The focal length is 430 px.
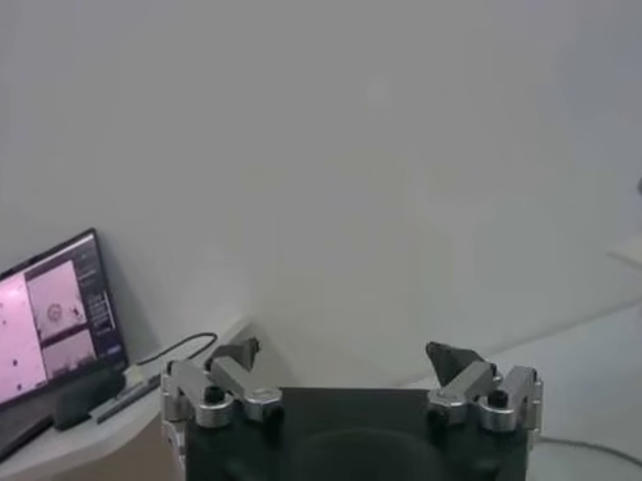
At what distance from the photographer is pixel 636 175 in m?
0.557

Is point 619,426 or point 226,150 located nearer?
point 619,426

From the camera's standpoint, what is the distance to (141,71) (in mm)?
668

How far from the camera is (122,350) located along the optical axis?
680mm

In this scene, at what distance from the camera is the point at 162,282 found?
705mm

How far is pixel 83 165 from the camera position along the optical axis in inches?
27.82

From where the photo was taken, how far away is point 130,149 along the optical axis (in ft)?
2.254

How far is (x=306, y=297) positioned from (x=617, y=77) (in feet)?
1.684

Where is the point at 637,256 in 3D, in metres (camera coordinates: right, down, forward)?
(0.212, 0.011, 0.285)

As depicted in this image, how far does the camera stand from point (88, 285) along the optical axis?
705 millimetres

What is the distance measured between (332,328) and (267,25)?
456 millimetres

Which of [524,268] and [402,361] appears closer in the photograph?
[524,268]

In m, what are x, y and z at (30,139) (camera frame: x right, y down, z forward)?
(-0.482, -0.168, 0.719)

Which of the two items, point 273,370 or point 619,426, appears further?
point 273,370

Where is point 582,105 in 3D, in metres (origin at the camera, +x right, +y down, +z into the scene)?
(0.343, -0.177, 0.560)

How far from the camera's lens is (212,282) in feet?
2.259

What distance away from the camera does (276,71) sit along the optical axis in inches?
24.75

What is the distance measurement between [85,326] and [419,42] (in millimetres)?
666

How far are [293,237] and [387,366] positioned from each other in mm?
243

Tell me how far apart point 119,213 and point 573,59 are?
699 mm

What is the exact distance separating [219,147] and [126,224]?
0.204 m

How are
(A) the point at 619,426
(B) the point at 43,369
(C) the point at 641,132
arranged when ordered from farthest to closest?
(B) the point at 43,369
(C) the point at 641,132
(A) the point at 619,426

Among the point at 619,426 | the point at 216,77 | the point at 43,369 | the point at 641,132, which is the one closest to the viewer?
the point at 619,426
